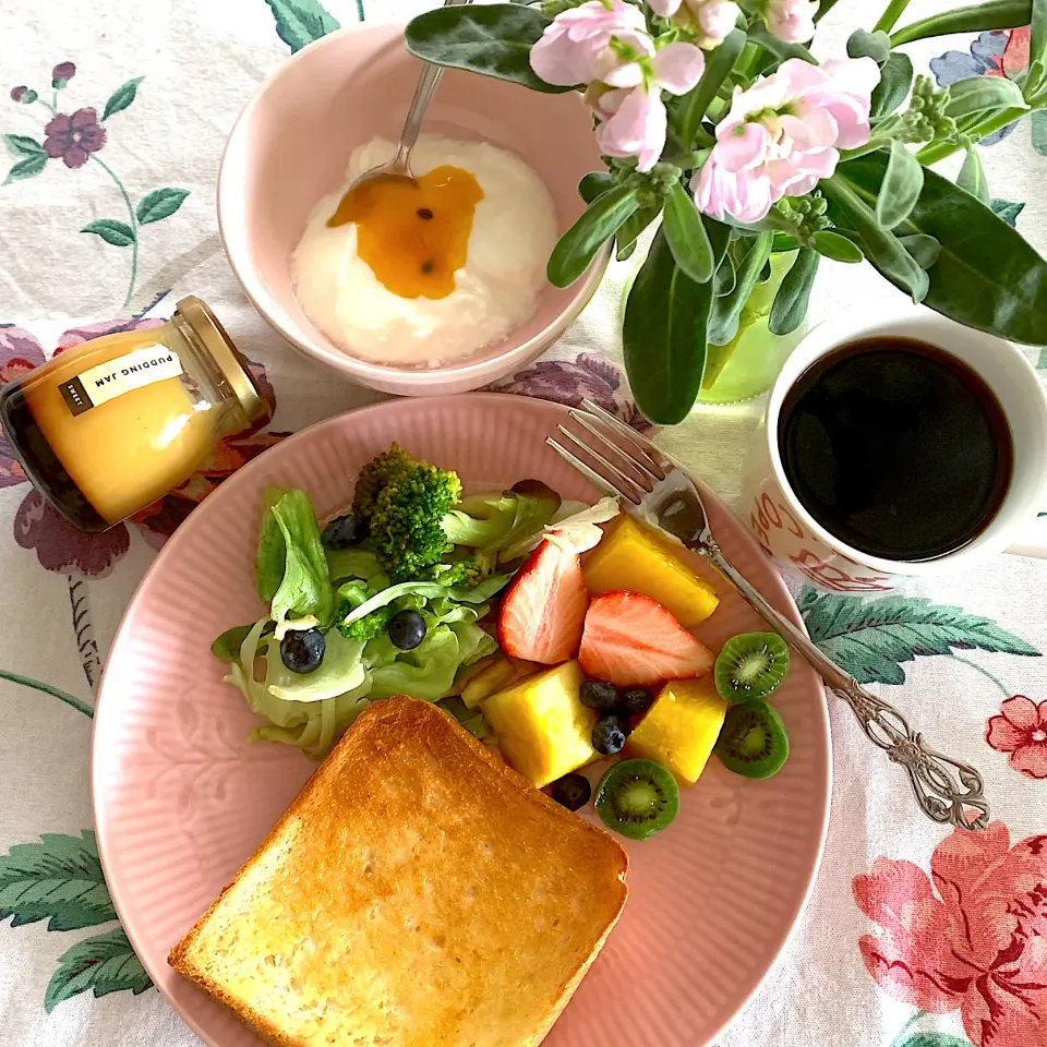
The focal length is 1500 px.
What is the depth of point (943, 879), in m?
0.506
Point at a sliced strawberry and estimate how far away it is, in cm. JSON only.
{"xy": [638, 642], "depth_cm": 49.1}
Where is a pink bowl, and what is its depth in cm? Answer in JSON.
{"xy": [316, 161], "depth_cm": 48.8}
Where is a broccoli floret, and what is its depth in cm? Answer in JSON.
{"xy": [412, 518], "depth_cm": 48.1}
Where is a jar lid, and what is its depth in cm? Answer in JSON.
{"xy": [225, 358], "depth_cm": 48.5}
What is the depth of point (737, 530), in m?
0.494
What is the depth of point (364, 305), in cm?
47.3
